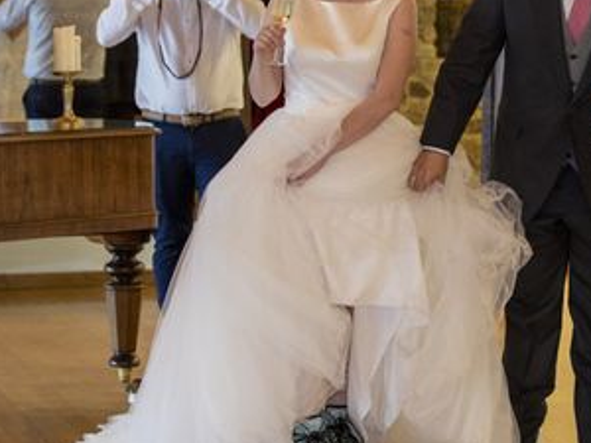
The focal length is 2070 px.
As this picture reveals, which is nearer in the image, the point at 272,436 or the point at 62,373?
the point at 272,436

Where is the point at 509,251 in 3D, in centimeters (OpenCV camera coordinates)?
(53, 7, 515)

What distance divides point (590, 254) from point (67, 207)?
1.62m

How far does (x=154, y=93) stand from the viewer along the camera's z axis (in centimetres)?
686

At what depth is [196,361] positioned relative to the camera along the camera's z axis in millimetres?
5209

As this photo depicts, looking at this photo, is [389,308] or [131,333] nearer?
[389,308]

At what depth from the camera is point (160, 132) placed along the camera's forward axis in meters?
6.74

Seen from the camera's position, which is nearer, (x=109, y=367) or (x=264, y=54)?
(x=264, y=54)

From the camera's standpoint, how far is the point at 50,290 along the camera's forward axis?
31.7ft

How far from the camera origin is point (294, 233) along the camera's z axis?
5279 millimetres

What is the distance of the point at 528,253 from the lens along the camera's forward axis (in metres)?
5.14

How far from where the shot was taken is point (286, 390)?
5.19m

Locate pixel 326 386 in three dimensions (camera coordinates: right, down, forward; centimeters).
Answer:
(8, 42, 527)

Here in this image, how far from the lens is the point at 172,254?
687 cm

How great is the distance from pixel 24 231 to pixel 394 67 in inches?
47.0

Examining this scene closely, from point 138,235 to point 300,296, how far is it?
1150 mm

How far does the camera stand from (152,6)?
22.2 feet

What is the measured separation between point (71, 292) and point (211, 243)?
436 cm

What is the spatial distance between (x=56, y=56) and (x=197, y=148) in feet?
1.88

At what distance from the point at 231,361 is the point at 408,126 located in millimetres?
781

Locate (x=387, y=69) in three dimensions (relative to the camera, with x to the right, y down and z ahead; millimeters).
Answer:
(239, -396, 5384)
